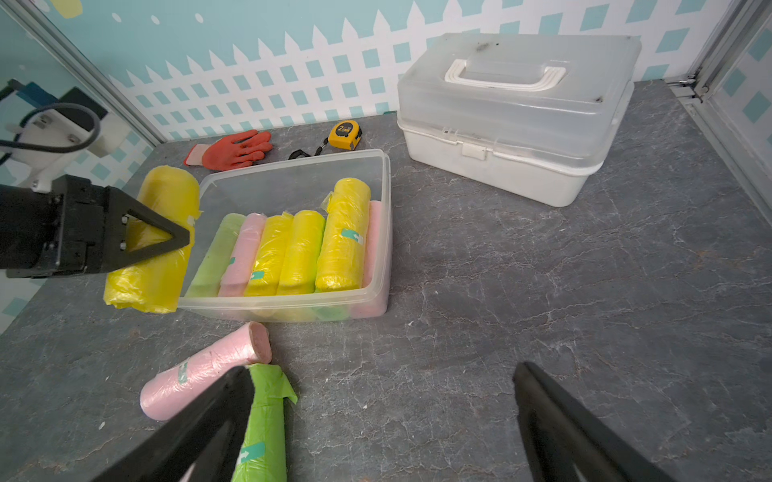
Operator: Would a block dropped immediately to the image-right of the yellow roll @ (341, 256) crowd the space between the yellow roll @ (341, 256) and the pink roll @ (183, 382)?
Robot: no
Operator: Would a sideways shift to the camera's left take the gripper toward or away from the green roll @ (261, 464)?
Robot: toward
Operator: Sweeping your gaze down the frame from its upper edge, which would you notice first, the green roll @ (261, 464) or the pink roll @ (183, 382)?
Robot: the pink roll
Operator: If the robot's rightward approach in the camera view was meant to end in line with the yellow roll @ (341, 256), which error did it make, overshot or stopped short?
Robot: overshot
